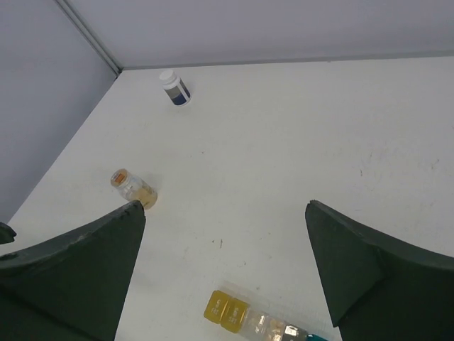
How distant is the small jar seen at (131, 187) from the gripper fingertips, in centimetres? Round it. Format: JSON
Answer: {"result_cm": 42}
